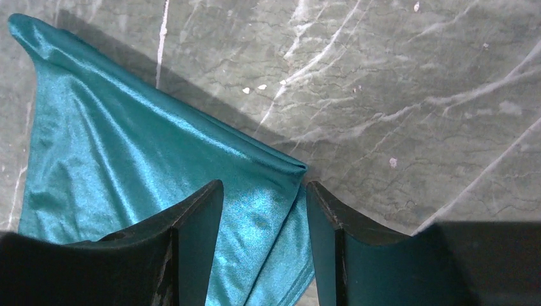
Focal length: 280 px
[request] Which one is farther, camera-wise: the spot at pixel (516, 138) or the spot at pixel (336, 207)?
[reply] the spot at pixel (516, 138)
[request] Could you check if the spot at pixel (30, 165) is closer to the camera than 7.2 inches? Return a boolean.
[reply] false
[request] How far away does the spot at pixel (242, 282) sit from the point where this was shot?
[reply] about 7.6 inches
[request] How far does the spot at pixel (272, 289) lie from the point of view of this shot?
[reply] about 7.4 inches
